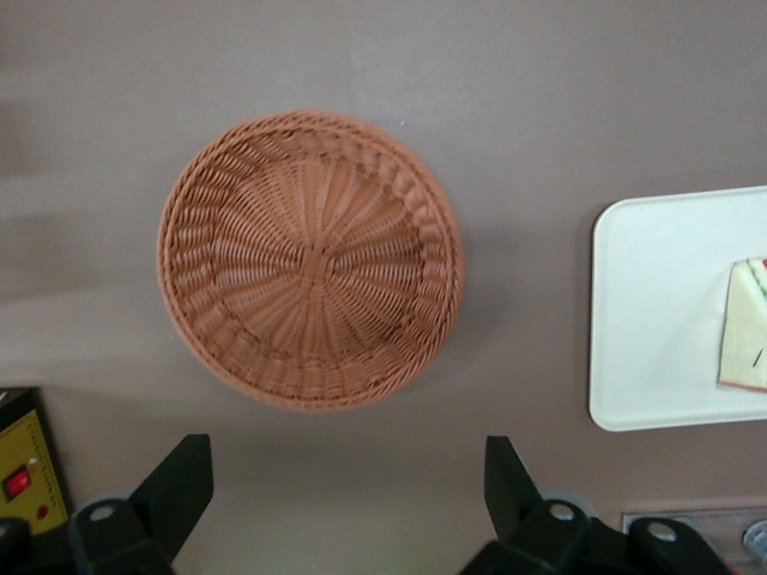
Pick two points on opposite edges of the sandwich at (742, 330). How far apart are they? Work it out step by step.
Physical span ~ 13.2 cm
Edges: (742, 261), (742, 387)
Apparent span = 387 - 261 = 126 px
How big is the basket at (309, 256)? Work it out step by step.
Physical span ~ 28.7 cm
Edges: (157, 261), (463, 261)
Apparent span = 463 - 157 = 306 px
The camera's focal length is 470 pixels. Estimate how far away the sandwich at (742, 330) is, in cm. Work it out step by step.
Distance = focal length * physical span / apparent span = 470 * 13.2 / 126 = 49.2 cm
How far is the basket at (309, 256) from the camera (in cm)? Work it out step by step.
Distance = focal length * physical span / apparent span = 470 * 28.7 / 306 = 44.1 cm
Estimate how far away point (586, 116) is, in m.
0.451
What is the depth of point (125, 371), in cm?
53.3
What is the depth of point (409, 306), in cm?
48.5
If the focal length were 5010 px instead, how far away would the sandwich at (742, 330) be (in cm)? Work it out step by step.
Distance = focal length * physical span / apparent span = 5010 * 13.2 / 126 = 524.9 cm
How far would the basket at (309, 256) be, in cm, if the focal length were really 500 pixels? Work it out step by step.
Distance = focal length * physical span / apparent span = 500 * 28.7 / 306 = 46.9 cm
